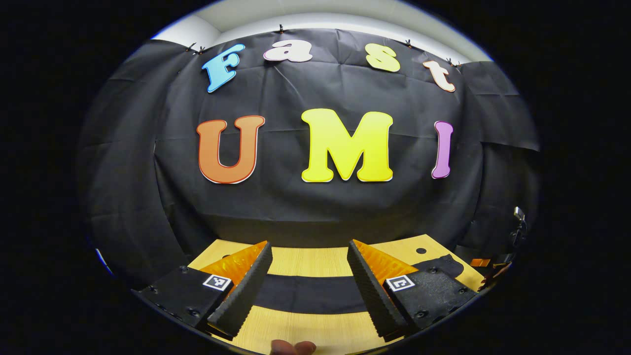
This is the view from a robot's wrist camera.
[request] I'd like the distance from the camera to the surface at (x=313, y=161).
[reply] 54.5 centimetres.
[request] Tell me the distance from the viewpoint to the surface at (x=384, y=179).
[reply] 55.5 centimetres.
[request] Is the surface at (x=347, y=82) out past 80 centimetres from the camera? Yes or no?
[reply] No.
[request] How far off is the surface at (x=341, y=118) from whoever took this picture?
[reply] 52.1 centimetres.
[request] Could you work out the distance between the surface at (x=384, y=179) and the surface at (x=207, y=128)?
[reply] 76.1 centimetres.
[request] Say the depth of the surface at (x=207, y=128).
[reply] 52.9 centimetres.
